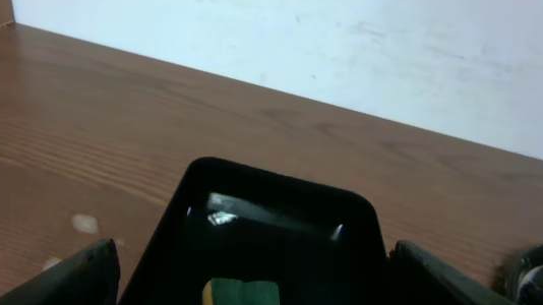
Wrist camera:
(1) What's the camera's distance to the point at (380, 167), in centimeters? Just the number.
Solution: 50.4
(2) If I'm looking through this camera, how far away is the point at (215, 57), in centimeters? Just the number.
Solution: 59.7
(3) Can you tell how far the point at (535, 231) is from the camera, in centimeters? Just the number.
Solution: 46.1
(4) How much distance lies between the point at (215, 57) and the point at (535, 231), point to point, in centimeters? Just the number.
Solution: 55.2
